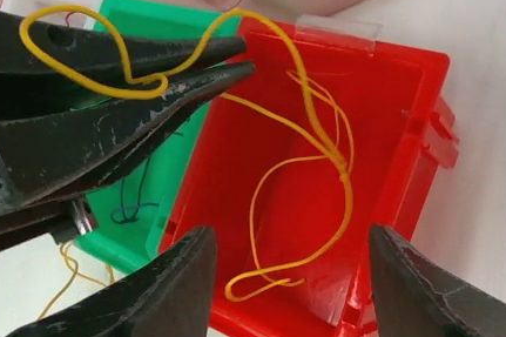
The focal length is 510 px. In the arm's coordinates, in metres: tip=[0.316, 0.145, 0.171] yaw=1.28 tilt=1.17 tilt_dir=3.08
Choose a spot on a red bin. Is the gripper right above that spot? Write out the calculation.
Red bin: at (305, 324)
Spot straight below the gripper: (427, 262)
Offset right in the image ≈ -0.067 m
Offset up in the image ≈ -0.035 m
Image right, in the arm's axes = (cos(yaw), sin(yaw)) = (cos(1.28), sin(1.28)) = (0.287, 0.958)
Image up, in the arm's axes = (-sin(yaw), cos(yaw)) = (-0.958, 0.287)
Move = offset right · image right + offset up · image up = -0.067 · (0.287, 0.958) + (-0.035) · (-0.958, 0.287) = (0.014, -0.074) m
Goal = tip + move = (0.316, 0.145) + (0.014, -0.074) = (0.330, 0.071) m
Length of the move = √(0.014² + (-0.074)²) = 0.075 m
Lined up (within 0.02 m)? 0.075 ≥ 0.02, so no
